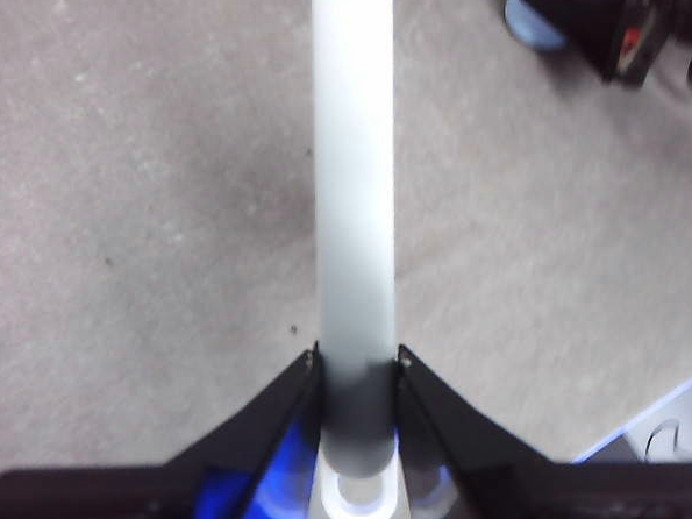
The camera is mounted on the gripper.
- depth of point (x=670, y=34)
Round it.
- 31 cm
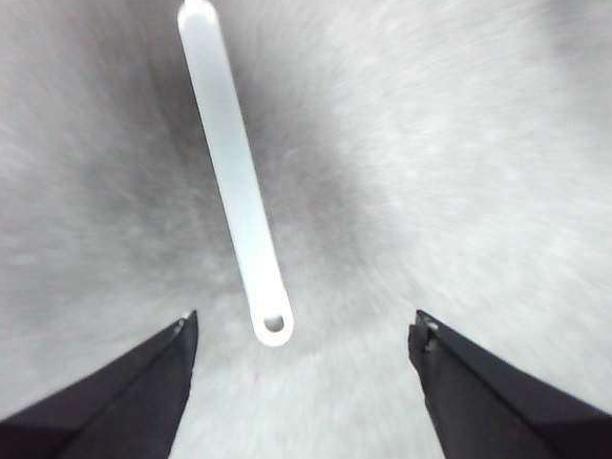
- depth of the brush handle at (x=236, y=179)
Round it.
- 23 cm
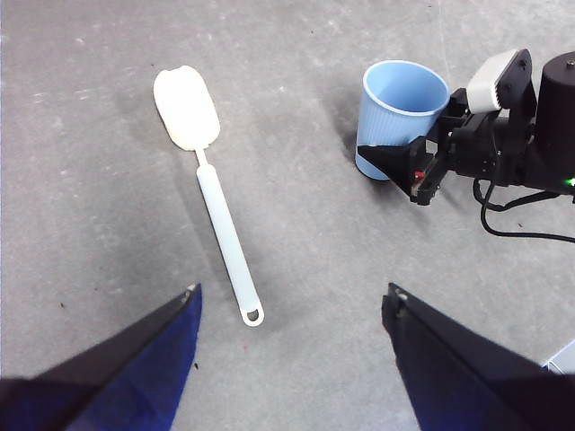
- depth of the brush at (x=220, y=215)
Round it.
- 39 cm
